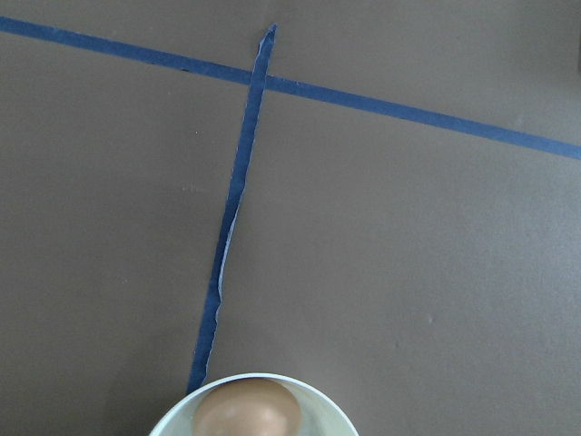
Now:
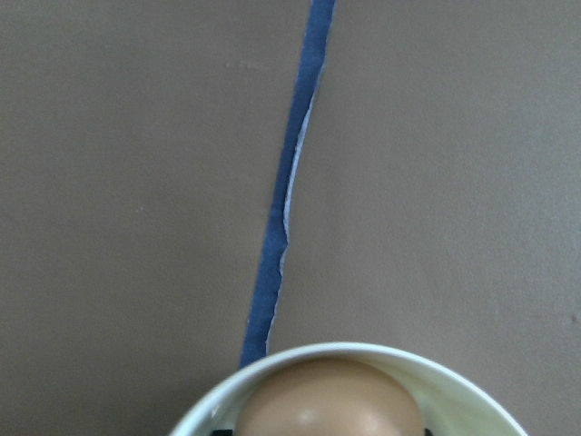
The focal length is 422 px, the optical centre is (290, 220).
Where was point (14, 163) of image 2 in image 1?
[41, 252]
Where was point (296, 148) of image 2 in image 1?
[226, 242]
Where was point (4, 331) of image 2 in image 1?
[32, 364]
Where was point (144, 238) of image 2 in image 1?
[128, 300]
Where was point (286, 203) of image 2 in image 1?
[220, 276]
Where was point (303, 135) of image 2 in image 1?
[231, 233]
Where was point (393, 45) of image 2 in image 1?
[288, 177]
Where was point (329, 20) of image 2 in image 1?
[248, 161]
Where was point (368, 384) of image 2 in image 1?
[266, 388]
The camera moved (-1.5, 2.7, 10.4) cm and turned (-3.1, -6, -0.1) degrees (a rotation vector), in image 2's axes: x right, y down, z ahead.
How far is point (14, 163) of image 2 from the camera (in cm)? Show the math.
Match in image 1: (41, 252)
Lens distortion: small
Corrected for the turn = (41, 252) rotated by (3.1, 6, 0.1) degrees = (98, 228)
Disparity in x = 98 - 14 = 84 px
Pixels from centre = 98 - 290 = -192 px
Depth = (focal length · move right - pixels from centre · move ahead) / disparity = (422 · (-1.5) - (-192) · 10.4) / 84 = (-633 - (-1996.8)) / 84 = 1363.8 / 84 = 16.2 cm
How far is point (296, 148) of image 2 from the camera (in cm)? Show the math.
Match in image 1: (226, 242)
Lens distortion: small
Corrected for the turn = (226, 242) rotated by (3.1, 6, 0.1) degrees = (271, 219)
Disparity in y = 219 - 148 = 71 px
Pixels from centre = 219 - 220 = -1 px
Depth = (focal length · move down - pixels from centre · move ahead) / disparity = (422 · 2.7 - (-1) · 10.4) / 71 = (1139.4 - (-10.4)) / 71 = 1149.8 / 71 = 16.2 cm
